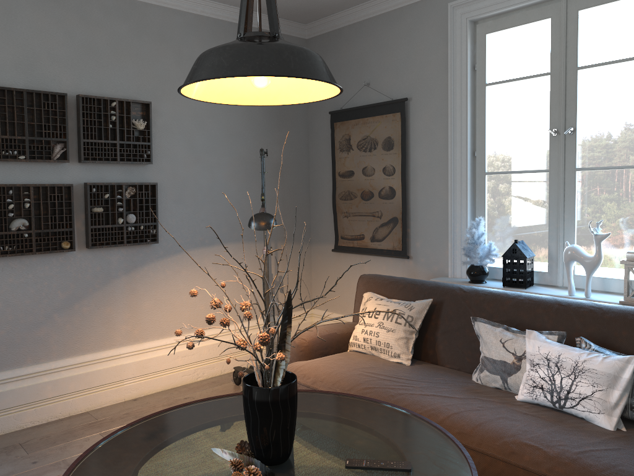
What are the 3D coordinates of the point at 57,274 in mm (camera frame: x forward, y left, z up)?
(3380, 1595, -249)

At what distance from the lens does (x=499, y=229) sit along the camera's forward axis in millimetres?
3468

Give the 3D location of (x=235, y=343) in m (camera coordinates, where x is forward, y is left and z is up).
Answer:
(1.62, 0.24, -0.32)

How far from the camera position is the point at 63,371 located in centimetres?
341

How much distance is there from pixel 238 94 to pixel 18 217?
2.01 m

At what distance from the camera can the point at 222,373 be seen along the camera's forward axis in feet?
13.7

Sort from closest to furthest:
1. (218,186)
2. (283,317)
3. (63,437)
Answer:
(283,317)
(63,437)
(218,186)

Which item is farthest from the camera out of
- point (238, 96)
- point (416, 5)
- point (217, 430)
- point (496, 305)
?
point (416, 5)

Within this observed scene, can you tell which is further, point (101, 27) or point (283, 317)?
point (101, 27)

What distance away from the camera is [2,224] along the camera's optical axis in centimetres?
311

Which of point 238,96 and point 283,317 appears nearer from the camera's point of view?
point 283,317

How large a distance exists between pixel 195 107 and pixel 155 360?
1.81m

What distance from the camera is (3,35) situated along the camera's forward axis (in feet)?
10.3

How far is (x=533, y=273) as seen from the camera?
3.27 meters

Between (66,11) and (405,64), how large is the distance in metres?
2.22

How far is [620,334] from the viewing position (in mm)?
2353

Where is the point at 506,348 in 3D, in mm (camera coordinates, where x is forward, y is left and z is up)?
(2492, -859, -515)

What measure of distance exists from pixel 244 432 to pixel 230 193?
2454 millimetres

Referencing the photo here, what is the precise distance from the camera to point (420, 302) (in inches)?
119

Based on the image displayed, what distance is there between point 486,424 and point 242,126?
9.46ft

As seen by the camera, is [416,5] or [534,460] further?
[416,5]

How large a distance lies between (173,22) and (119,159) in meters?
1.07

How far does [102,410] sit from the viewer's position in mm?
3500
